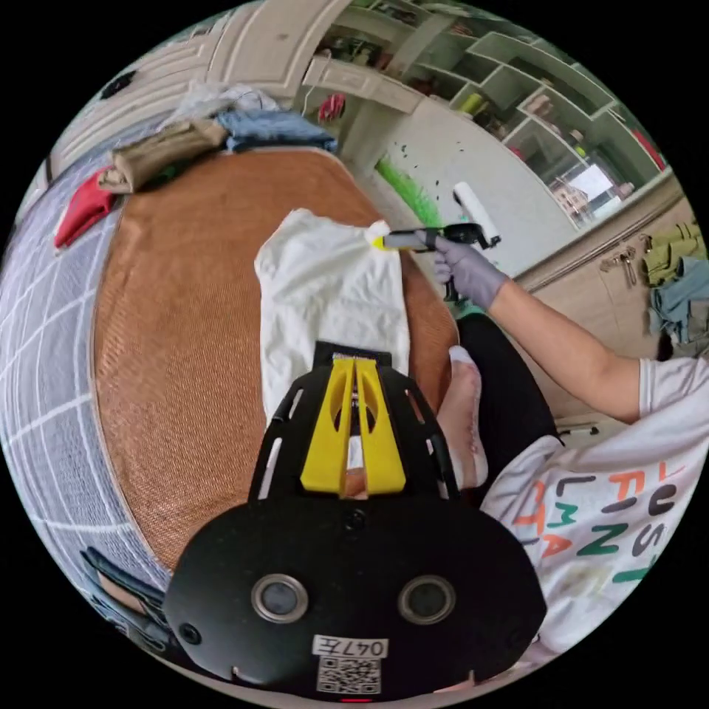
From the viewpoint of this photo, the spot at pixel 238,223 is 17.8 inches away.
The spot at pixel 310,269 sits 18.4 inches from the camera.
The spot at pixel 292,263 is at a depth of 18.1 inches.
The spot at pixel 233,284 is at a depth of 16.0 inches.
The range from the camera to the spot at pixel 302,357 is 15.6 inches.
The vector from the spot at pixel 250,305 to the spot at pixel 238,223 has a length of 11.3 inches.
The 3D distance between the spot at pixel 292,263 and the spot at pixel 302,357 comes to 9.6 inches.
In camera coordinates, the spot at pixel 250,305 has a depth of 16.1 inches.
